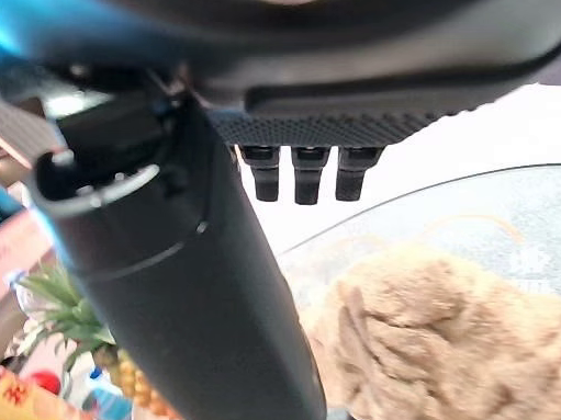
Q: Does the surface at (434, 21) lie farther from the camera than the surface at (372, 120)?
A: no
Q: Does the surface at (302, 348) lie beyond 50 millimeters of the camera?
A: yes
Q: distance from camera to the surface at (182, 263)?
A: The photo places the surface at (182, 263) at a depth of 55 millimeters.
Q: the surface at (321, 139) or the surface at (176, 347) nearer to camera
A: From the camera's viewpoint, the closer of the surface at (321, 139) and the surface at (176, 347) is the surface at (176, 347).
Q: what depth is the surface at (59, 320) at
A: The surface at (59, 320) has a depth from the camera of 302 millimeters.
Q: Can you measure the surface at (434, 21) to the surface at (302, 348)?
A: The surface at (434, 21) and the surface at (302, 348) are 69 millimeters apart.
